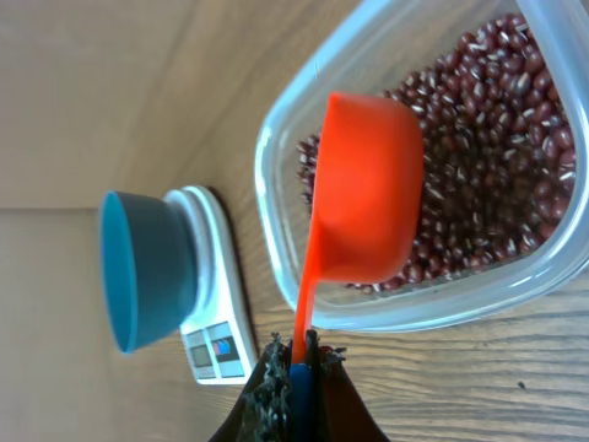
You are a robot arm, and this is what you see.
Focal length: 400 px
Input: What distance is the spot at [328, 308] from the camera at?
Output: I'd estimate 18.3 cm.
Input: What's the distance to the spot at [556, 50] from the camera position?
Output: I'd estimate 10.5 cm.
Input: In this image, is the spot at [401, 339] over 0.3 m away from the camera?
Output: No
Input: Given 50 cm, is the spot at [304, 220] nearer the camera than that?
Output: Yes
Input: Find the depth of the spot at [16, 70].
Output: Approximately 55.3 cm.
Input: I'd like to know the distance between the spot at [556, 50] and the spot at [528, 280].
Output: Best guess: 6.5 cm.
